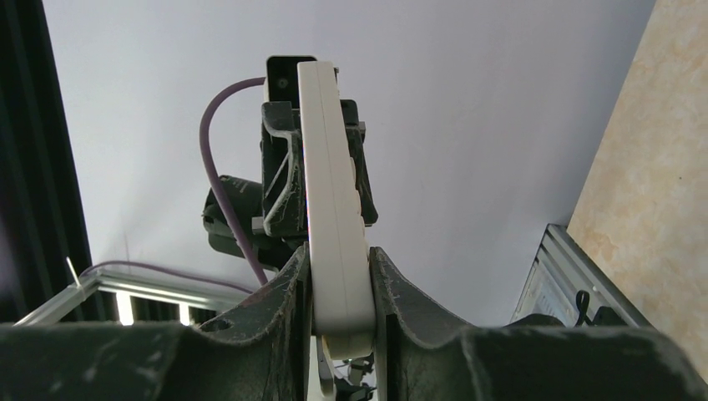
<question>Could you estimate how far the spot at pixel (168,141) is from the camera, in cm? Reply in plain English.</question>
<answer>The range from the camera to the spot at pixel (168,141) is 67.1 cm.</answer>
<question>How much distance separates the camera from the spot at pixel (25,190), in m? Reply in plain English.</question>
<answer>The estimated depth of the spot at pixel (25,190) from the camera is 1.508 m.</answer>
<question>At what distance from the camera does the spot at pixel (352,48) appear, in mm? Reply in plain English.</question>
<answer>The distance from the camera to the spot at pixel (352,48) is 569 mm.</answer>
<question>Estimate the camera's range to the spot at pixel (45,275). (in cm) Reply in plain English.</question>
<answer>From where the picture was taken, the spot at pixel (45,275) is about 167.2 cm away.</answer>
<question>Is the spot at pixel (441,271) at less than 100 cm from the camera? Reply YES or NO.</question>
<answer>YES</answer>
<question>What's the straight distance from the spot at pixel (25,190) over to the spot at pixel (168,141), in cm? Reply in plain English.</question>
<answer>The direct distance between the spot at pixel (25,190) and the spot at pixel (168,141) works out to 133.8 cm.</answer>
